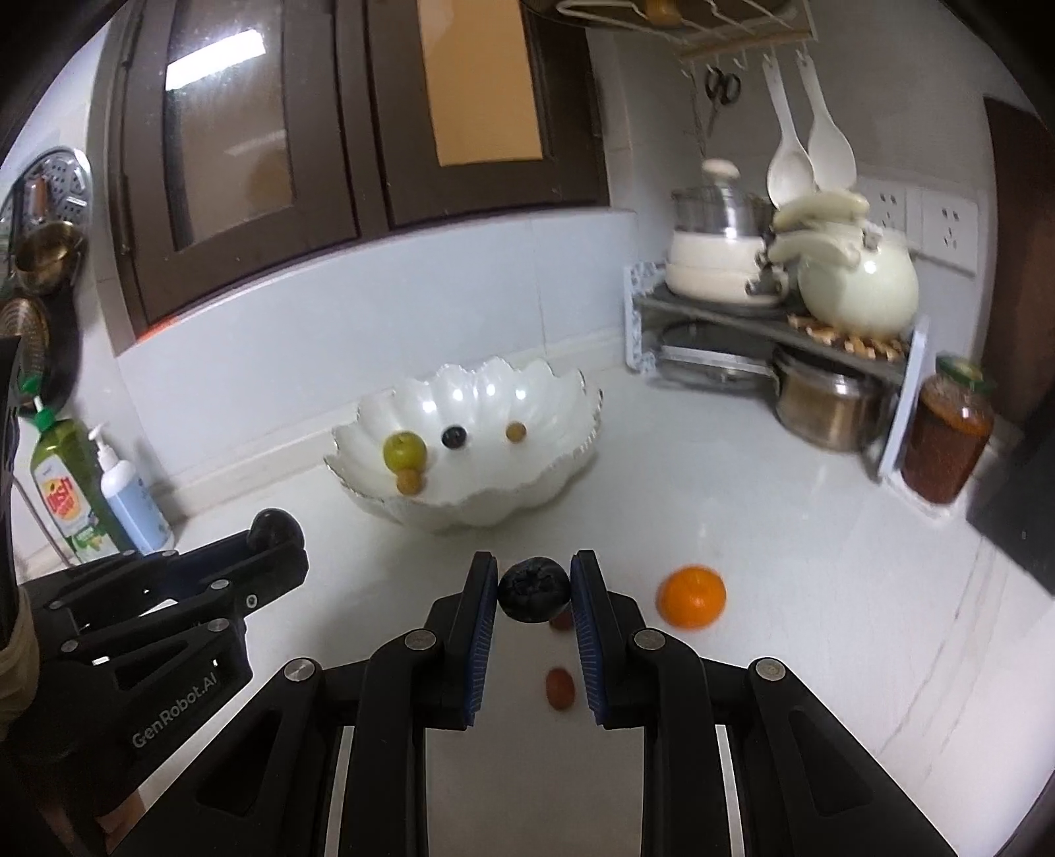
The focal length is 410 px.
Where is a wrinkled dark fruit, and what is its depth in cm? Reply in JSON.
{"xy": [536, 587], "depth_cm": 11.2}
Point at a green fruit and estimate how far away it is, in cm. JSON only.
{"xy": [404, 450], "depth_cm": 40.3}
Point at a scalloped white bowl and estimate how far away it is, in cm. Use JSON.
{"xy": [507, 474], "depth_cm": 41.3}
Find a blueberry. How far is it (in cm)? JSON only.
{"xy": [455, 436], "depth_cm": 45.2}
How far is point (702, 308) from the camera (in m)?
0.440
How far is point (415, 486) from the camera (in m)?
0.394
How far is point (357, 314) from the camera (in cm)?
44.6
